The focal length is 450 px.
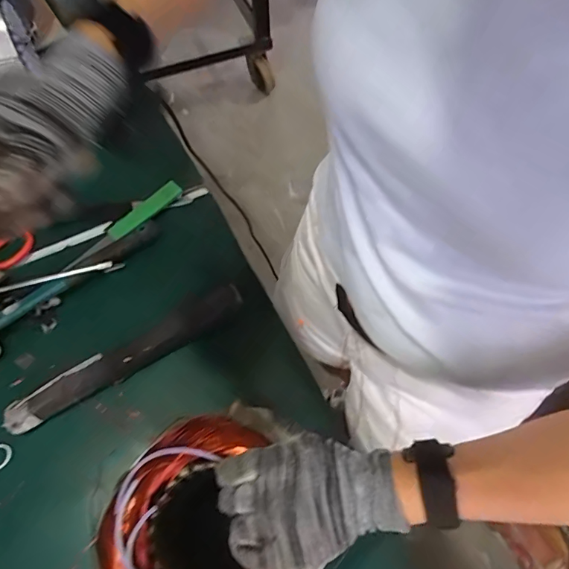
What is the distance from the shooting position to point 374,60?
0.21 meters

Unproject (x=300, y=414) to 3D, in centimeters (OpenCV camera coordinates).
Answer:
(2.1, 16.9, 58.3)

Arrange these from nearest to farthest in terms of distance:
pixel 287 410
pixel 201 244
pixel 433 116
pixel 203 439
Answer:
pixel 433 116 < pixel 203 439 < pixel 287 410 < pixel 201 244

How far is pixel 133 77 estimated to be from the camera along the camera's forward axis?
0.991ft

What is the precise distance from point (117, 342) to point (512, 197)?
0.57 metres

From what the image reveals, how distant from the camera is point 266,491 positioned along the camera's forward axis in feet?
0.97

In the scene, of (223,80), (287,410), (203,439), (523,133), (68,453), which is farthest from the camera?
(223,80)

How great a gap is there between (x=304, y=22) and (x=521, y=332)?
2145mm

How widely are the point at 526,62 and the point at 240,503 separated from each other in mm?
293

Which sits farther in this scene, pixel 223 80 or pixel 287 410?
pixel 223 80

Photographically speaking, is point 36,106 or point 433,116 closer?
point 433,116

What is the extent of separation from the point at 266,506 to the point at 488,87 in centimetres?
26.9

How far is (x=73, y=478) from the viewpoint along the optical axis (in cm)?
50.8

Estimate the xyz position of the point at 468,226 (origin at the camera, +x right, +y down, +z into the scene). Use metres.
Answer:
(0.095, -0.030, 0.233)

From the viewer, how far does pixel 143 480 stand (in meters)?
0.32

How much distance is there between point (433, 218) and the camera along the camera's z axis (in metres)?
0.25

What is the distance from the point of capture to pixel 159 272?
65.1 cm

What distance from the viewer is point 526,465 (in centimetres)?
28.6

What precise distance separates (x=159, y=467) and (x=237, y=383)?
241 mm

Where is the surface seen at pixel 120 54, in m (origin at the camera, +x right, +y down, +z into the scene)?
(-0.104, -0.145, 0.283)

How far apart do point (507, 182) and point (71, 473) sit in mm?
529

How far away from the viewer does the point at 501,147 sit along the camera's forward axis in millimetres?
190

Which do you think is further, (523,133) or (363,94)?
(363,94)
